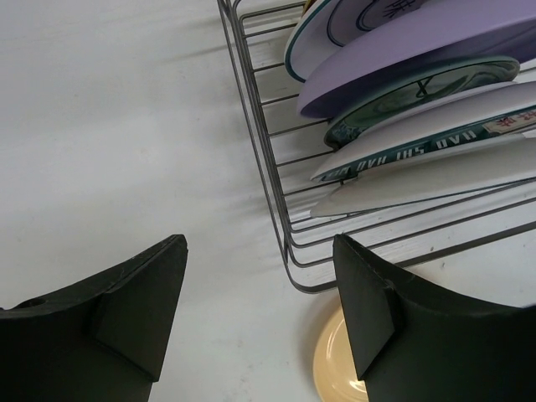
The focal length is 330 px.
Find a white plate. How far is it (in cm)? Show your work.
Location: (461, 121)
Edges: (418, 113), (429, 151)
Apparent size = √((429 - 418)² + (151 - 113)²) = 40 px
Actual size ≈ 2.1 cm
Depth = focal length × actual size / apparent size = 330 × 2.1 / 40 = 17.3 cm
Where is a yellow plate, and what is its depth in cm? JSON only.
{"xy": [337, 384], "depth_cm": 39.1}
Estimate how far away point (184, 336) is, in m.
0.37
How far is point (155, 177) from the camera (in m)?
0.33
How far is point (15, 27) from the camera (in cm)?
29.0
